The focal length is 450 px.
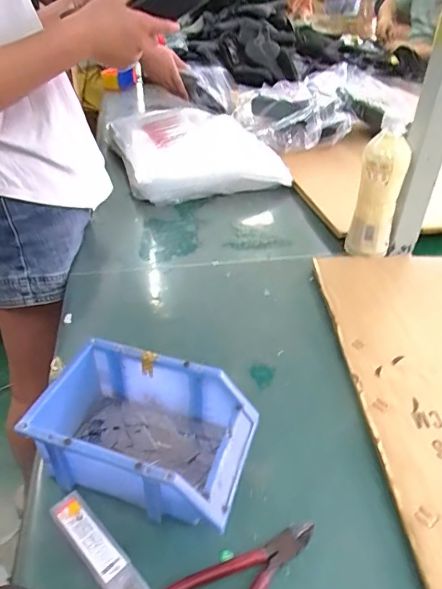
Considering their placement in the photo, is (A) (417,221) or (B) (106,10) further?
(A) (417,221)

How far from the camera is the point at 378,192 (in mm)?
631

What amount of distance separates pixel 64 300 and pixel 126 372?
26.3 centimetres

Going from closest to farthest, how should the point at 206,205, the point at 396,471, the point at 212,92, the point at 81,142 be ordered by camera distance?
the point at 396,471
the point at 81,142
the point at 206,205
the point at 212,92

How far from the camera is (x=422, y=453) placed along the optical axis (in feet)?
1.39

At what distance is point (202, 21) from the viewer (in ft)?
6.94

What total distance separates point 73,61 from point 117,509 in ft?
1.62

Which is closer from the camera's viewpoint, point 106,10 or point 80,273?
point 106,10

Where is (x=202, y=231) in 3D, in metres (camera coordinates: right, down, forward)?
(-0.032, -0.109, 0.774)

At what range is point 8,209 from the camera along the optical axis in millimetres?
600

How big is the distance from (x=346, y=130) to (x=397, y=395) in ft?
2.62

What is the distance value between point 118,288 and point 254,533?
40.4cm

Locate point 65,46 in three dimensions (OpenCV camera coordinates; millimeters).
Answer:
(-171, -272, 488)

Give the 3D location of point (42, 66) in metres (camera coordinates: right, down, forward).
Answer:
(-0.205, -0.262, 0.510)

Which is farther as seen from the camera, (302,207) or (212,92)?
(212,92)

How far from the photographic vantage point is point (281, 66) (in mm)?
1771

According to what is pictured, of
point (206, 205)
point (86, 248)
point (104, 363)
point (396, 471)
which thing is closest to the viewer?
point (396, 471)

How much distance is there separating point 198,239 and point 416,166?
349 millimetres

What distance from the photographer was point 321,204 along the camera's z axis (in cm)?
119.1

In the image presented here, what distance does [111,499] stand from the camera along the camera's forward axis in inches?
15.27

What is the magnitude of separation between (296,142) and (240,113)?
0.596 ft

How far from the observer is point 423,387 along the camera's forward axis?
48.3 centimetres

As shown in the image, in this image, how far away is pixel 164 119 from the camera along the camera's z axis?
1110 mm
